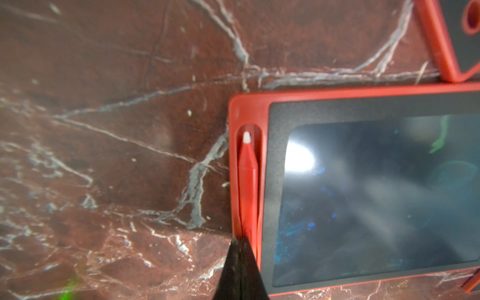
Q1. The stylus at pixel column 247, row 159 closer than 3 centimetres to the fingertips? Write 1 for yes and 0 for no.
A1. 0

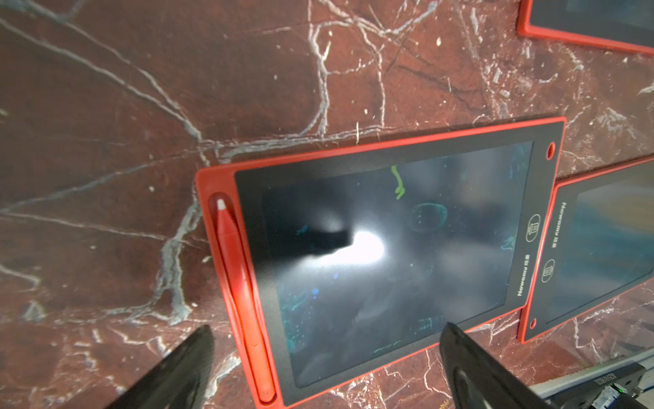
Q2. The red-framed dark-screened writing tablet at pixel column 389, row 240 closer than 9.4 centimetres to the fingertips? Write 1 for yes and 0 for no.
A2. 1

